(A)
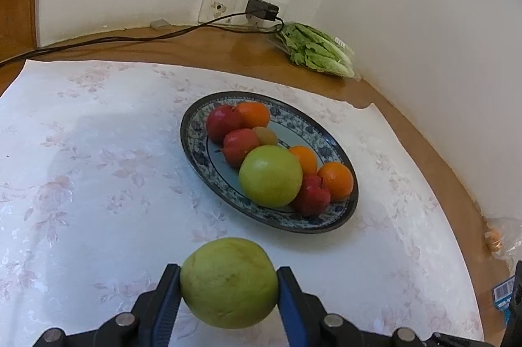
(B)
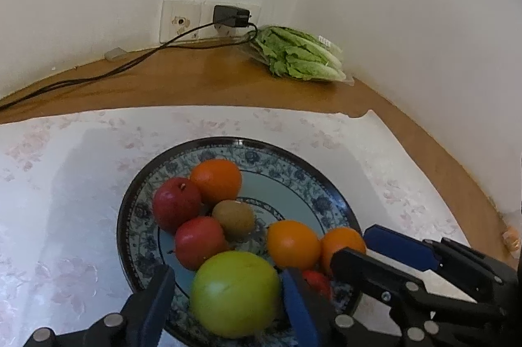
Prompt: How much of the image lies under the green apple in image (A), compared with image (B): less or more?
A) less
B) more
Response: B

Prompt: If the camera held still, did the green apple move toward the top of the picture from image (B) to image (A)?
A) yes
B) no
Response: A

